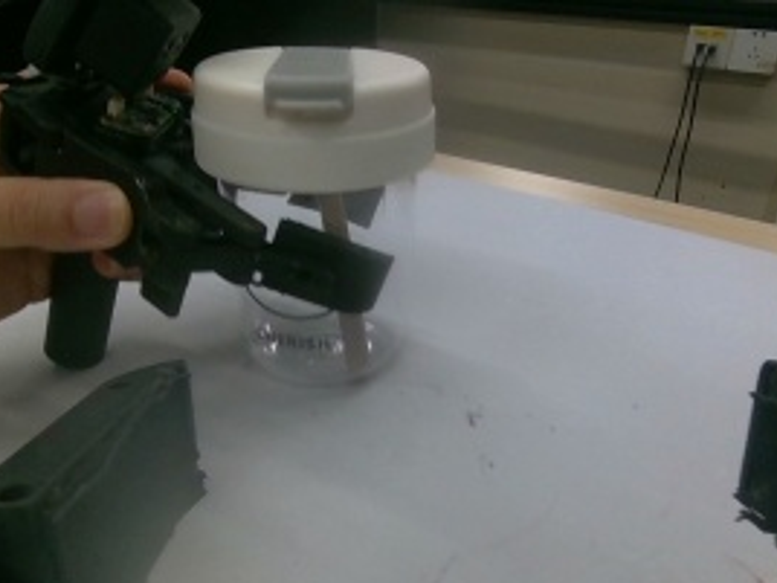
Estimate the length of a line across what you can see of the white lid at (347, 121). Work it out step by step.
Actual size ≈ 7.4 cm
Endpoints: (192, 117), (433, 124)
Apparent size = √((433 − 192)² + (124 − 117)²) = 241 px
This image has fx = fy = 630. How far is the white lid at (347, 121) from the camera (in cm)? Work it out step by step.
Depth = focal length × actual size ÷ apparent size = 630 × 7.4 ÷ 241 = 19.3 cm
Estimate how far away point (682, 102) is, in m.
1.330
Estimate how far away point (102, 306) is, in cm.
23.9
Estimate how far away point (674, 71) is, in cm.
131.1
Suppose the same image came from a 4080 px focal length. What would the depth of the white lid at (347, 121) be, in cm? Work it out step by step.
Depth = focal length × actual size ÷ apparent size = 4080 × 7.4 ÷ 241 = 125.3 cm
